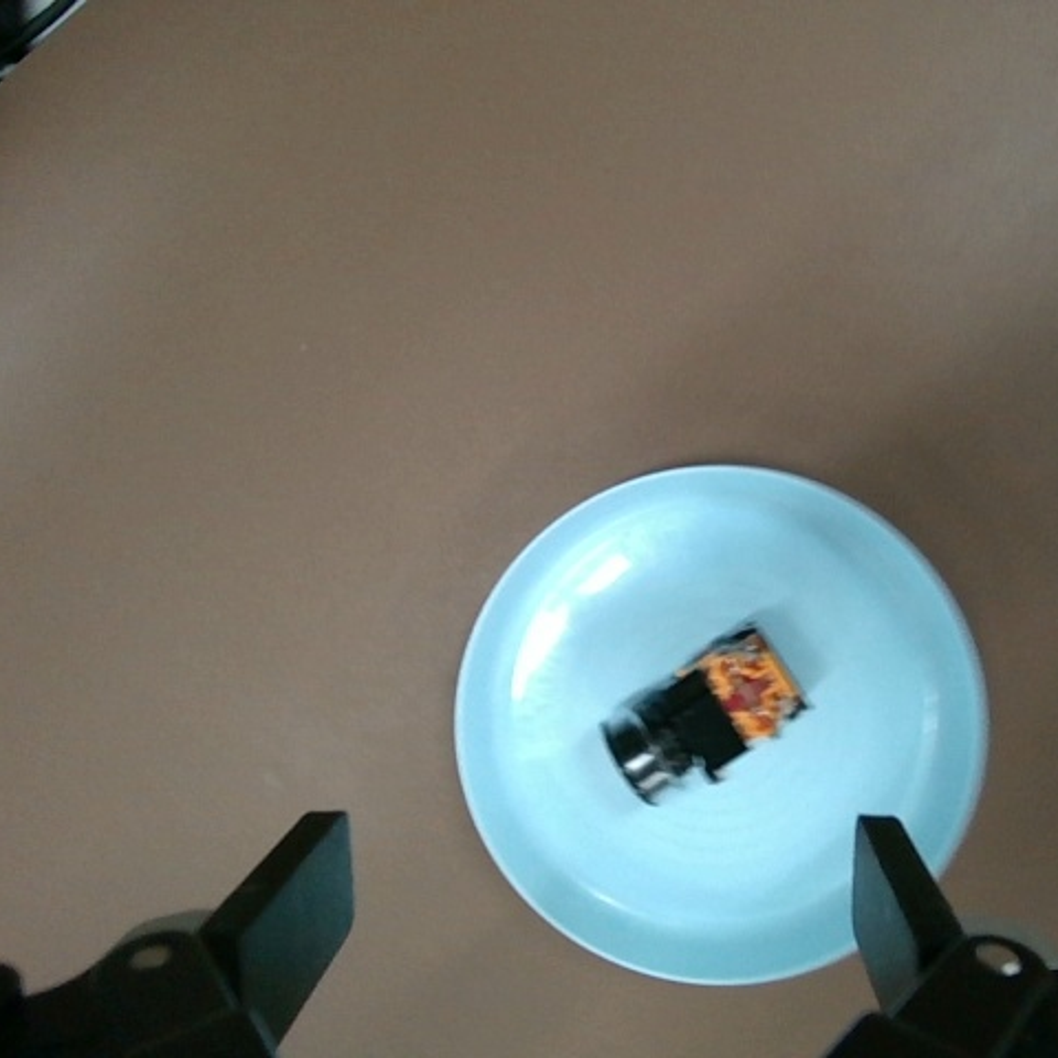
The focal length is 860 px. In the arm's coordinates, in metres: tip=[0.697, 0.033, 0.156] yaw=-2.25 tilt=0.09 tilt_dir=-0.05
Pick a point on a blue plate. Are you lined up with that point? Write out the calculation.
Blue plate: pixel (721, 882)
Spot straight below the gripper: (648, 714)
Offset right in the picture ≈ 0.024 m
Offset up in the picture ≈ -0.067 m
Picture right, in the arm's axes = (cos(yaw), sin(yaw)) = (cos(-2.25), sin(-2.25)) = (-0.628, -0.778)
Picture up, in the arm's axes = (-sin(yaw), cos(yaw)) = (0.778, -0.628)
Move = offset right * picture right + offset up * picture up = 0.024 * (-0.628, -0.778) + (-0.067) * (0.778, -0.628) = (-0.067, 0.023) m
Goal = tip + move = (0.697, 0.033) + (-0.067, 0.023) = (0.630, 0.056) m
Distance to move = sqrt((-0.067)^2 + 0.023^2) = 0.071 m
Lined up (within 0.02 m)? 0.071 >= 0.02, so no
